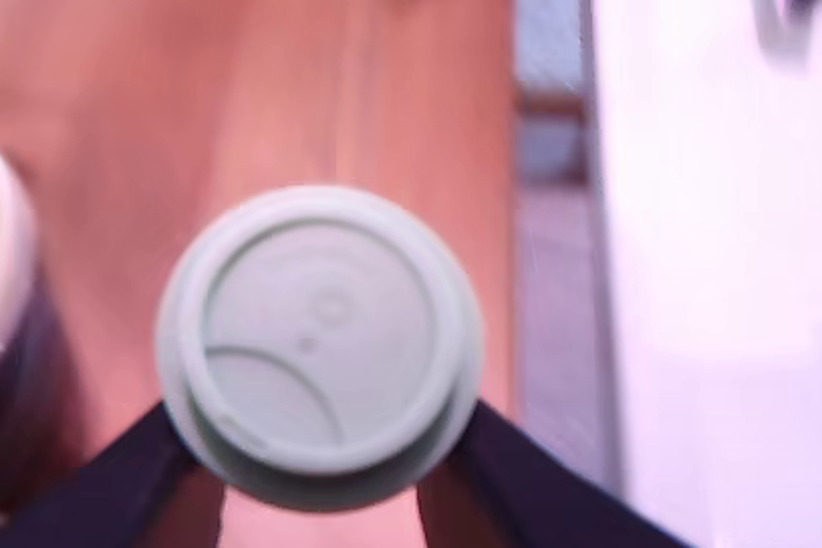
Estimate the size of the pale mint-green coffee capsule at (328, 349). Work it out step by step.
True size ~ 3.5 cm
Edge pixels: (156, 349), (482, 349)
Apparent size = 482 - 156 = 326 px
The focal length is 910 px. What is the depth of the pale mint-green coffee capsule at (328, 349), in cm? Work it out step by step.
Distance = focal length * true size / apparent size = 910 * 3.5 / 326 = 9.8 cm
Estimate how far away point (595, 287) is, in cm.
24.0
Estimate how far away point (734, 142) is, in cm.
24.4
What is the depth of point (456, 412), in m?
0.10
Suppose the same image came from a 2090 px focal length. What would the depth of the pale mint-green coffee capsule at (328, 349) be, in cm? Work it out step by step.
Distance = focal length * true size / apparent size = 2090 * 3.5 / 326 = 22.4 cm
